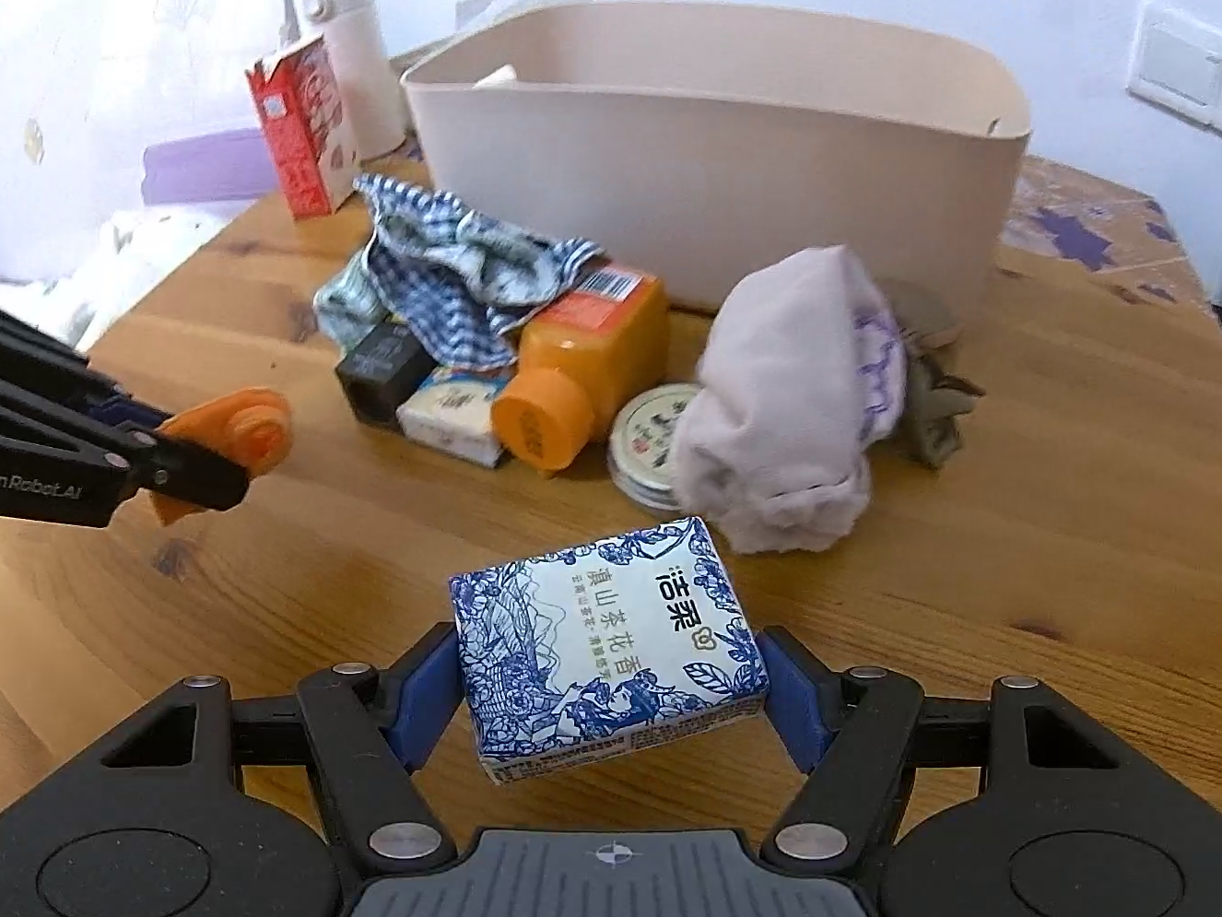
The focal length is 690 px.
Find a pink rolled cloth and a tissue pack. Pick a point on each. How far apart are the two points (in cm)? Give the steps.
Pink rolled cloth: pixel (793, 424), depth ≈ 18.3 cm
Tissue pack: pixel (609, 655), depth ≈ 12.0 cm
Gap across the image ≈ 6.8 cm
Depth gap = 18.3 - 12.0 = 6.3 cm
Distance = √(gap across the image² + depth gap²) = √(6.8² + 6.3²) = 9.3 cm
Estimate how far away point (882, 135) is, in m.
0.21
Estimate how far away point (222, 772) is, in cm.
6.2
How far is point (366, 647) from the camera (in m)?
0.22
